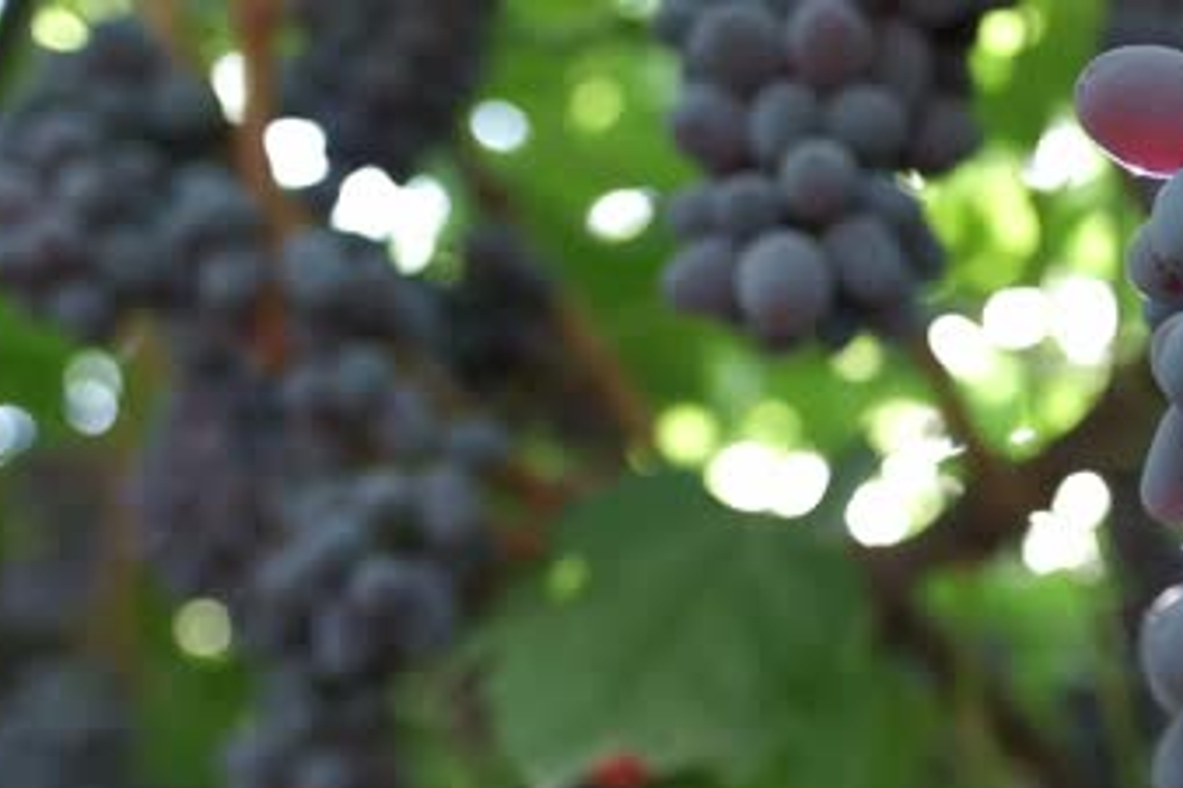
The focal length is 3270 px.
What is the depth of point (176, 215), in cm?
68.4
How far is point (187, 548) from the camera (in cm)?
76.6
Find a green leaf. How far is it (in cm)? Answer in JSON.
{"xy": [670, 635], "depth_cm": 68.8}
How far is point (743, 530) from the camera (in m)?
0.702
